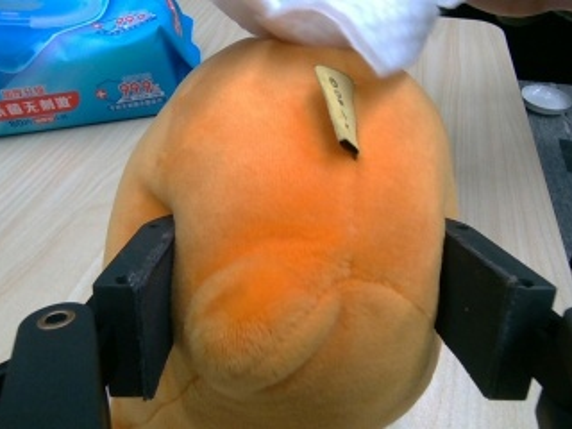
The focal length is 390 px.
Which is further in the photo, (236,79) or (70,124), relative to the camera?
(70,124)

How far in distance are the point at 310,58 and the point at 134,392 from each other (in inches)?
2.90

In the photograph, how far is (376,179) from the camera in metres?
0.077

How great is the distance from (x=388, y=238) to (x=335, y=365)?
0.026m

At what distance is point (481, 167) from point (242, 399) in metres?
0.224

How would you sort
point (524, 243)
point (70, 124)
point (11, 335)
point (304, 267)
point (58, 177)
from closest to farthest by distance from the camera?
point (304, 267)
point (11, 335)
point (524, 243)
point (58, 177)
point (70, 124)

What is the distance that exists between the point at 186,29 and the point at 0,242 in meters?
0.199

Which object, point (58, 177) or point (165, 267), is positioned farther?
point (58, 177)

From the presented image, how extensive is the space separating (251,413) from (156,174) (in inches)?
2.16

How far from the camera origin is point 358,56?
0.081 m

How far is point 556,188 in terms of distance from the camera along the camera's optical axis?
1.244m

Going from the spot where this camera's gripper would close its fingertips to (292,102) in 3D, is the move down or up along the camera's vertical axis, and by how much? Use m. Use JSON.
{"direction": "up", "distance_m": 0.030}

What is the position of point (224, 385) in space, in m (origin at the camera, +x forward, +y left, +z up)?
(0.073, 0.012, -0.032)

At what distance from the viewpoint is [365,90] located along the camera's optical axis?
8.2 centimetres

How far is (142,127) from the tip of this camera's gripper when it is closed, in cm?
19.5

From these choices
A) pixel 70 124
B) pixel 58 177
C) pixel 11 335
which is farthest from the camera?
pixel 70 124

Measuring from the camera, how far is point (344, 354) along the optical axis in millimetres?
73

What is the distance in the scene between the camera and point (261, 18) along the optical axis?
3.13 inches

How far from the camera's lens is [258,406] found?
2.92 inches

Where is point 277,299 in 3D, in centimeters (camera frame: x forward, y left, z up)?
(7.1, 0.2, -1.6)

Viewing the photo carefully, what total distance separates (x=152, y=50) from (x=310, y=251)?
21.7cm

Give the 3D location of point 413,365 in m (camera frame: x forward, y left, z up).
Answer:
(0.081, -0.026, -0.031)

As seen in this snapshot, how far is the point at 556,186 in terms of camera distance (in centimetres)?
124.8

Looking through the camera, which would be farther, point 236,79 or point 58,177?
point 58,177

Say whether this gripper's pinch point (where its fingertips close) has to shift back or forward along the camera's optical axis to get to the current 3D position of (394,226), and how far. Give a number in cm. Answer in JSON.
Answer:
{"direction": "back", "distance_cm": 3.7}

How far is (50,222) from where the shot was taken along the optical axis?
0.206 m

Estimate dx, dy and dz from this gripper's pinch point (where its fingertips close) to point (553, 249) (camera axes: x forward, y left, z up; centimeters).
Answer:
(8.9, -13.2, -1.0)
